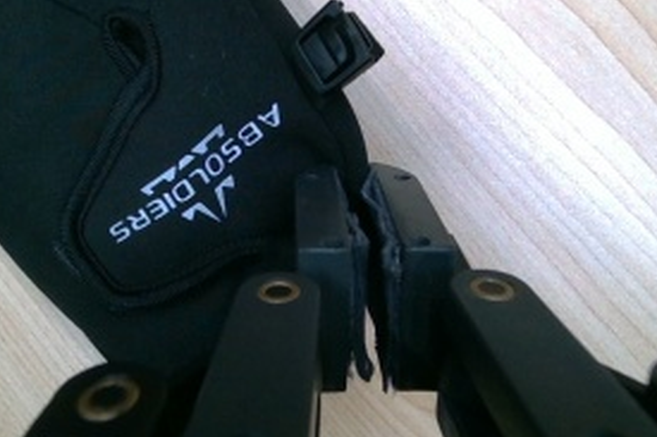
Question: What does the small black clip measure across? In millimeters, please.
Answer: 14 mm.

Question: Measure how far the small black clip near (338,51) and the black fabric near (63,32) are from each other.
[A] 28 mm
[B] 60 mm
[C] 127 mm
Answer: B

